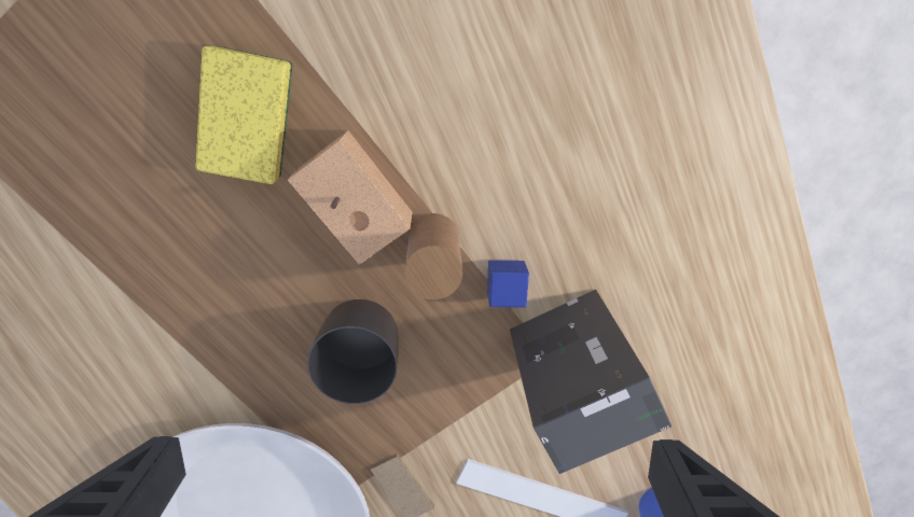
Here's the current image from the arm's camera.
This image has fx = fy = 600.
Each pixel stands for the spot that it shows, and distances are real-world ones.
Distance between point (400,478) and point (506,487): 111 millimeters
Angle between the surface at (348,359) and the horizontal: 1 deg
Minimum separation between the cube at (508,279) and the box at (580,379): 28 millimeters
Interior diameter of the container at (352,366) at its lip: 73 millimeters
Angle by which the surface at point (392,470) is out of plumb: 90 deg
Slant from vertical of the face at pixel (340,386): 1 deg
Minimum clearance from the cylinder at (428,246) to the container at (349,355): 57 millimeters
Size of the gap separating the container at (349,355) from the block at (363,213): 49 millimeters
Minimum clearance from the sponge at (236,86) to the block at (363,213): 15 millimeters
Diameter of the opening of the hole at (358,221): 16 millimeters
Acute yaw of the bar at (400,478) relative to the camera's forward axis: 25 deg
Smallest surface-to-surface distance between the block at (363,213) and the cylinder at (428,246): 8 millimeters
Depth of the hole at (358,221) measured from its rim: 6 millimeters
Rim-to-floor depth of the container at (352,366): 52 millimeters
